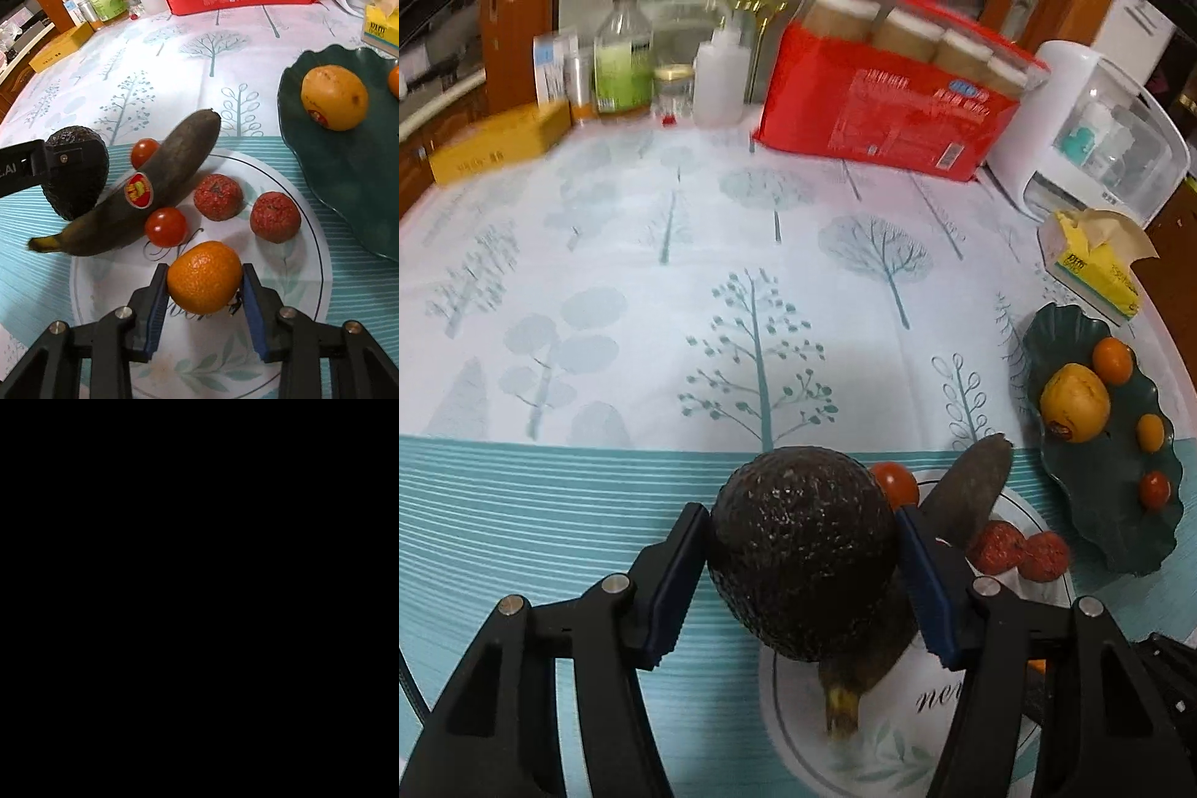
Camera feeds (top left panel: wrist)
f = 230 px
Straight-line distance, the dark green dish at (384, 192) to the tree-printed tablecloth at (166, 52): 0.306 meters.
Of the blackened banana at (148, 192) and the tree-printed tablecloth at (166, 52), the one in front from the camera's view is the blackened banana.
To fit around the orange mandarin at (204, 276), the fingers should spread 0.040 meters.
